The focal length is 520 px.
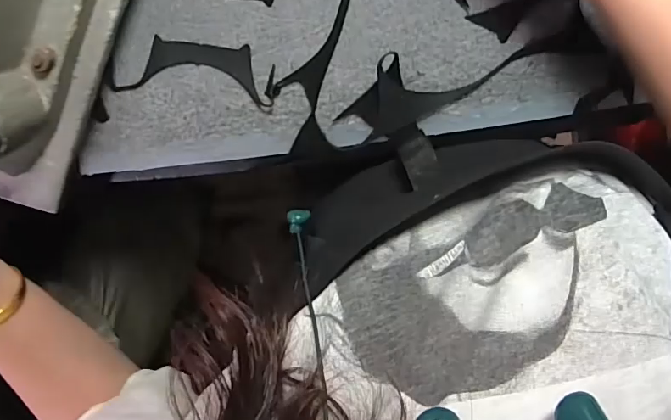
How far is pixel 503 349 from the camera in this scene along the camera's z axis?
20.9cm

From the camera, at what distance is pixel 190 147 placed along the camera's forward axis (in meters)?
0.435

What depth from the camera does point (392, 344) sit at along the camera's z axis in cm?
23.7

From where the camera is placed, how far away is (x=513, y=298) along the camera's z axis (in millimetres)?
222

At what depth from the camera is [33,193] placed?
0.397 metres

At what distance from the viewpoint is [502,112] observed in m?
0.424

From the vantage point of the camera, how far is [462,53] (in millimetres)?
407

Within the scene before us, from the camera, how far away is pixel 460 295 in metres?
0.235

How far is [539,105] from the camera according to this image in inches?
16.59
